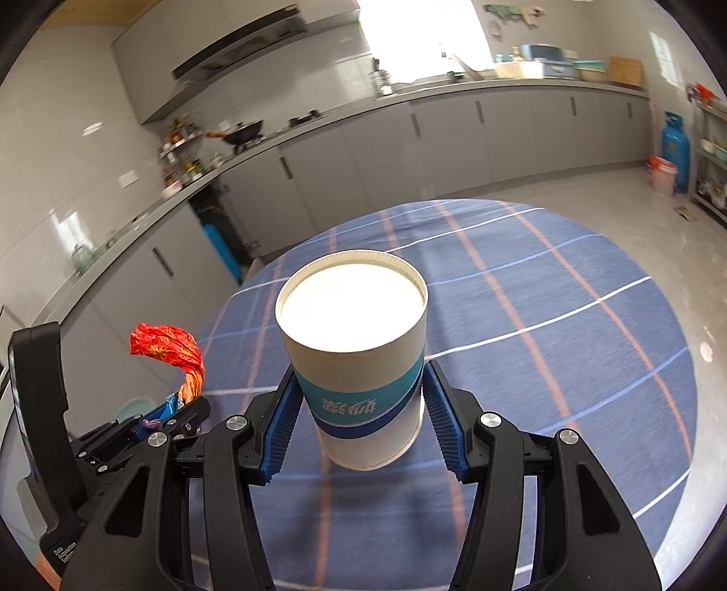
(1) Need depth of the spot at (516, 421) from the camera. Answer in a sentence.
Solution: In camera coordinates, the spot at (516, 421) has a depth of 15.8 centimeters.
(2) Who's closer to the camera, the spot at (229, 73) or the spot at (400, 473)? Answer in a sentence.
Solution: Looking at the spot at (229, 73) and the spot at (400, 473), the camera sits closer to the spot at (400, 473).
(3) How far does the spot at (137, 213) lie from the point of view of this shot? Answer in a sentence.
Solution: The estimated depth of the spot at (137, 213) from the camera is 134.9 centimeters.
